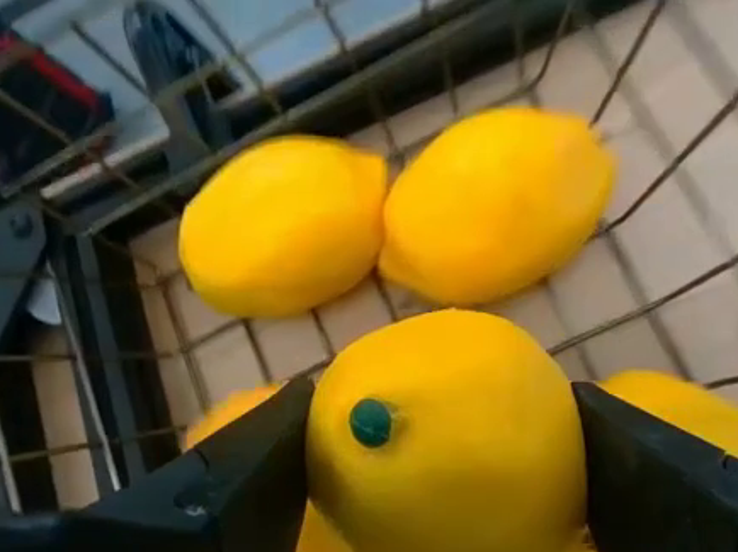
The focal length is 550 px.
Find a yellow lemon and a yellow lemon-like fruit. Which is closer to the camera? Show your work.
Yellow lemon: pixel (665, 396), depth ≈ 14.0 cm
Yellow lemon-like fruit: pixel (446, 439), depth ≈ 8.2 cm
Comparison: 8.2 < 14.0
Answer: yellow lemon-like fruit
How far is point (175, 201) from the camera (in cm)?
20.5
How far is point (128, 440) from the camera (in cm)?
18.6
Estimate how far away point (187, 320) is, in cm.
21.1
